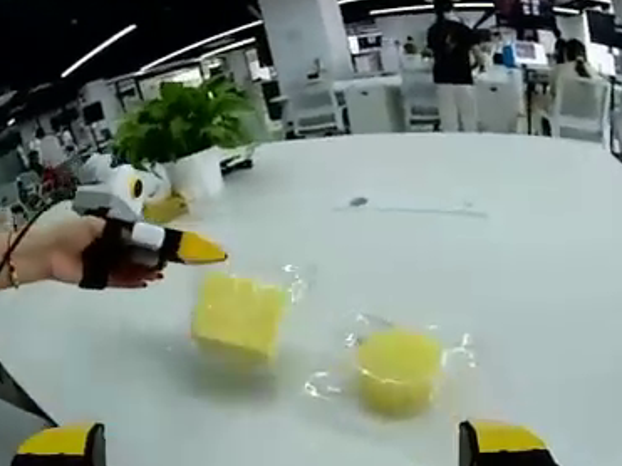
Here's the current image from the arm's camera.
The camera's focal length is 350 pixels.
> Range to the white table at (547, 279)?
387 millimetres
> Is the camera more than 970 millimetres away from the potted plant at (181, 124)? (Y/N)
N
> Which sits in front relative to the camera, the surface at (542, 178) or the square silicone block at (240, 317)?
The square silicone block at (240, 317)
